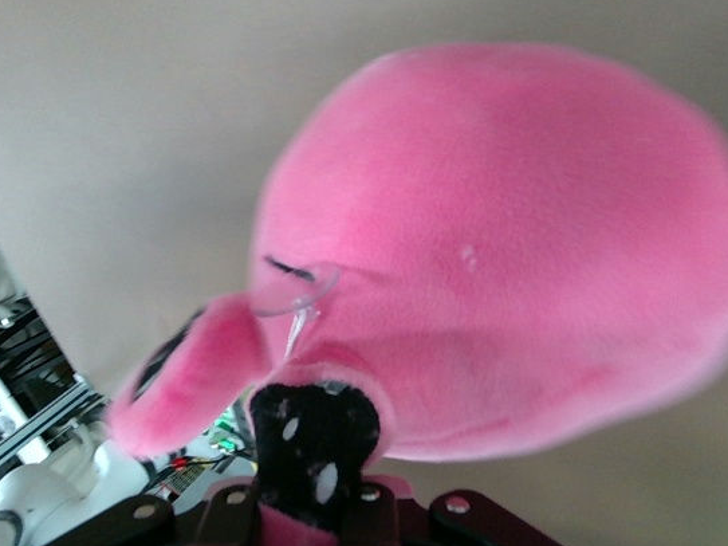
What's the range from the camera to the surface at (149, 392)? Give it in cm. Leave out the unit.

15.8

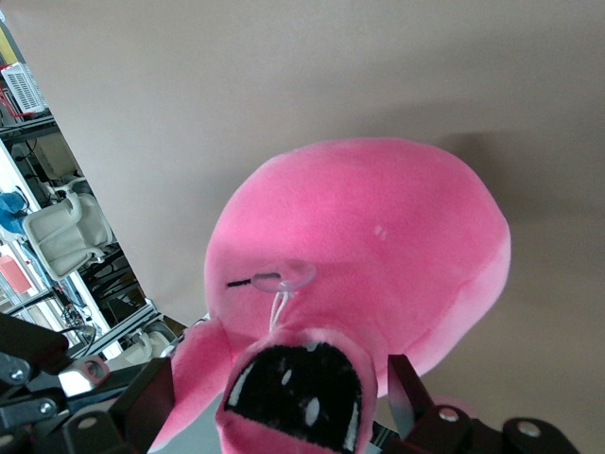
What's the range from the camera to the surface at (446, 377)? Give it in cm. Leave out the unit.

67.4

